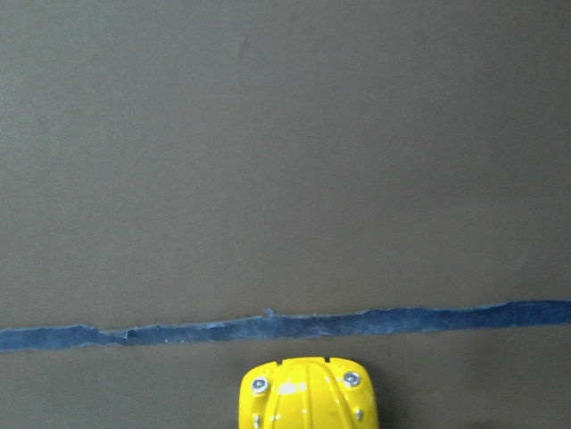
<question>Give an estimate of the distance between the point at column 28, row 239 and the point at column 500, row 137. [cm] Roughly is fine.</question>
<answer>19</answer>
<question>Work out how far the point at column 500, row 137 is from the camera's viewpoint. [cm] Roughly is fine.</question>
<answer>16</answer>
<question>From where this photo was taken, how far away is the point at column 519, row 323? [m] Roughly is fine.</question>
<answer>0.16</answer>
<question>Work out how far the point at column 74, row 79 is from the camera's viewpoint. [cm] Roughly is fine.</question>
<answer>16</answer>
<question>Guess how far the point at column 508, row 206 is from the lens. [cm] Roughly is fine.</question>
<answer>16</answer>
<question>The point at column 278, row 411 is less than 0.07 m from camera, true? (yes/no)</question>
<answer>no</answer>
